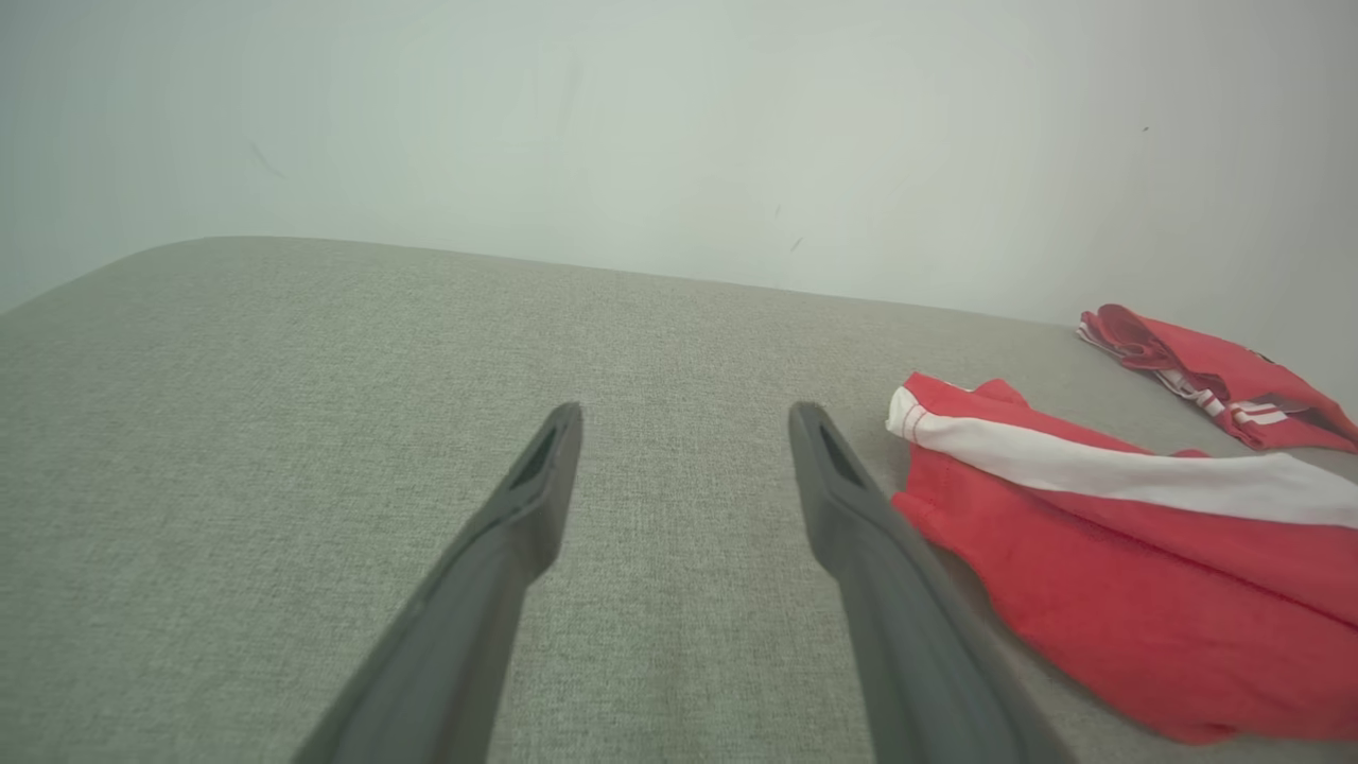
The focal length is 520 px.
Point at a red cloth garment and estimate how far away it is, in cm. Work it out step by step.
Location: (1162, 563)
Edge pixels: (1093, 691), (1154, 454)
Apparent span = √((1154 − 1093)² + (691 − 454)²) = 245 px
Real span ≈ 9.4 cm
Depth = focal length × real span / apparent span = 520 × 9.4 / 245 = 20.0 cm
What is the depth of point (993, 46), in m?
0.524
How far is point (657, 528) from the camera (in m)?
0.215
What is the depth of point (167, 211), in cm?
54.1
